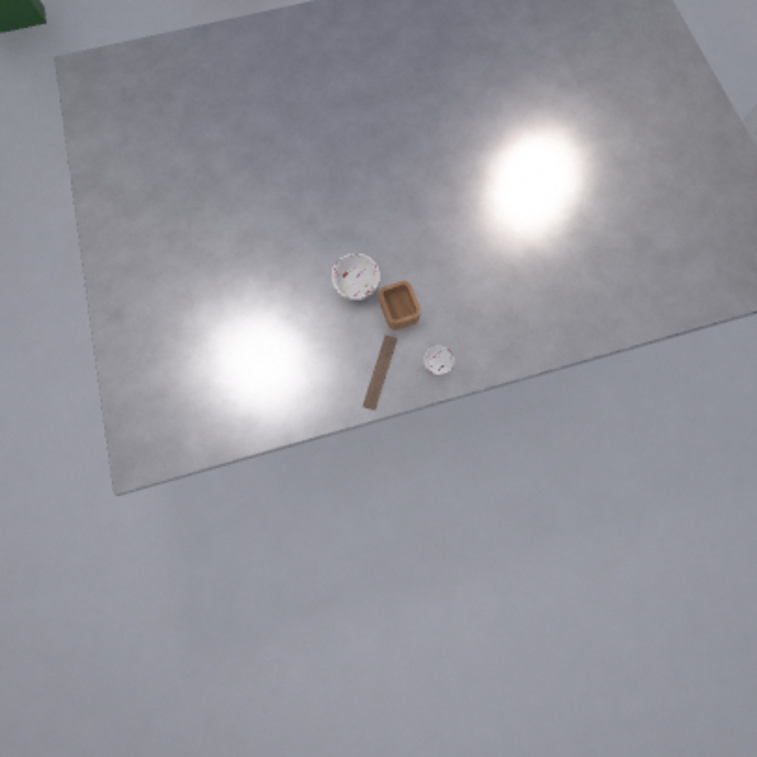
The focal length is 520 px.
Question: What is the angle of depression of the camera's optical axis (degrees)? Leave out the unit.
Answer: 76

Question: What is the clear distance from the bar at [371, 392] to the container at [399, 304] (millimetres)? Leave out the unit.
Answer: 17

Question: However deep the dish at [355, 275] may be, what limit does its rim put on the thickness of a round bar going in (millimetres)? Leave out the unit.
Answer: 95

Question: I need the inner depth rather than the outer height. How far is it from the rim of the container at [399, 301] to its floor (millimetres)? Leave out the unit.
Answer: 30

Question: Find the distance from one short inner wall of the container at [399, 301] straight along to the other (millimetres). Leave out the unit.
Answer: 68

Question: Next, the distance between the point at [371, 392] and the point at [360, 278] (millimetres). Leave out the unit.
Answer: 251

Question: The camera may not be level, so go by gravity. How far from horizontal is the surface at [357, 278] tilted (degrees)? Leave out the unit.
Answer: 2

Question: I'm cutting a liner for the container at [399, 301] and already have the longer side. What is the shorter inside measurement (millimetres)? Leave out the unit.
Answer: 54

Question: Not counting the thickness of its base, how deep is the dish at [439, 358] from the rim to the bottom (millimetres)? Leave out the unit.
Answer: 12

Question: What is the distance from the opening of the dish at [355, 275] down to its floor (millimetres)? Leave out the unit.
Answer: 41

